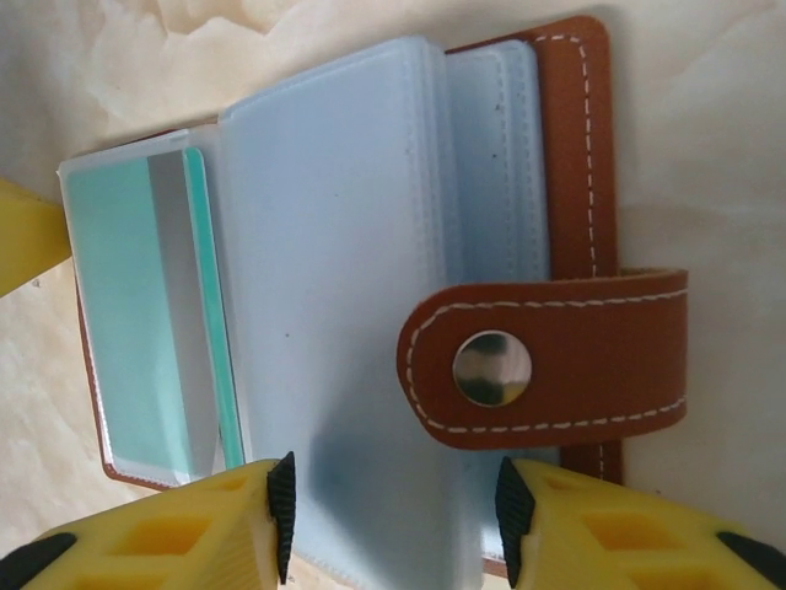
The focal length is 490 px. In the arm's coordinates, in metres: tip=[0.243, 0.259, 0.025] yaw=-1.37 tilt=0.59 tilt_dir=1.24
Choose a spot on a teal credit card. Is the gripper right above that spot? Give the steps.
Teal credit card: pixel (140, 228)
Where the gripper would land: (396, 483)
Offset right in the picture ≈ -0.079 m
Offset up in the picture ≈ 0.049 m
Picture right, in the arm's axes = (cos(yaw), sin(yaw)) = (cos(-1.37), sin(-1.37)) = (0.199, -0.980)
Picture up, in the arm's axes = (-sin(yaw), cos(yaw)) = (0.980, 0.199)
Move = offset right · picture right + offset up · picture up = -0.079 · (0.199, -0.980) + 0.049 · (0.980, 0.199) = (0.032, 0.087) m
Target = tip + move = (0.243, 0.259) + (0.032, 0.087) = (0.275, 0.346) m
Distance to move = √(0.032² + 0.087²) = 0.093 m
Lined up (within 0.02 m)? 0.093 ≥ 0.02, so no
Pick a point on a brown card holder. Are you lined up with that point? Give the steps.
Brown card holder: pixel (602, 331)
Where the gripper would land: (396, 483)
Offset right in the picture ≈ 0.036 m
Offset up in the picture ≈ 0.035 m
Picture right, in the arm's axes = (cos(yaw), sin(yaw)) = (cos(-1.37), sin(-1.37)) = (0.199, -0.980)
Picture up, in the arm's axes = (-sin(yaw), cos(yaw)) = (0.980, 0.199)
Move = offset right · picture right + offset up · picture up = 0.036 · (0.199, -0.980) + 0.035 · (0.980, 0.199) = (0.041, -0.028) m
Target = tip + move = (0.243, 0.259) + (0.041, -0.028) = (0.284, 0.231) m
Distance to move = √(0.041² + (-0.028)²) = 0.050 m
Lined up (within 0.02 m)? 0.050 ≥ 0.02, so no
